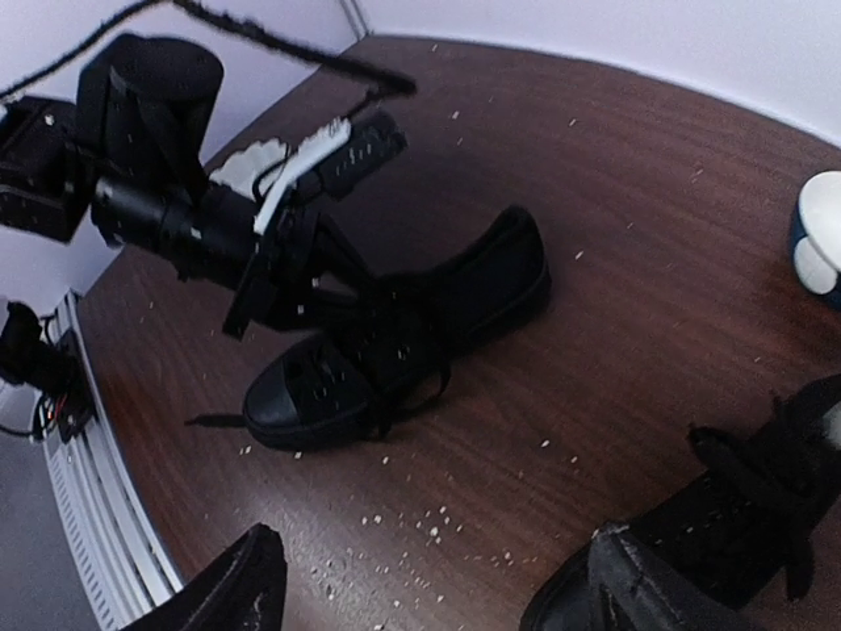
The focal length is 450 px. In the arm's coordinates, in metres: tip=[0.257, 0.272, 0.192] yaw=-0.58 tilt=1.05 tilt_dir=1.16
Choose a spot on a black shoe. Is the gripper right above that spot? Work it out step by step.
Black shoe: at (740, 525)
Going straight down, the gripper lands at: (519, 568)
Offset right in the image ~ 0.118 m
Offset up in the image ~ -0.002 m
Image right, in the arm's axes = (cos(yaw), sin(yaw)) = (cos(-0.58), sin(-0.58)) = (0.836, -0.548)
Image up, in the arm's axes = (-sin(yaw), cos(yaw)) = (0.548, 0.836)
Move = offset right * image right + offset up * image up = 0.118 * (0.836, -0.548) + (-0.002) * (0.548, 0.836) = (0.098, -0.066) m
New position = tip + move = (0.257, 0.272) + (0.098, -0.066) = (0.355, 0.206) m
Distance to move = sqrt(0.098**2 + (-0.066)**2) = 0.118 m
Lined up (within 0.02 m)? 0.118 >= 0.02, so no
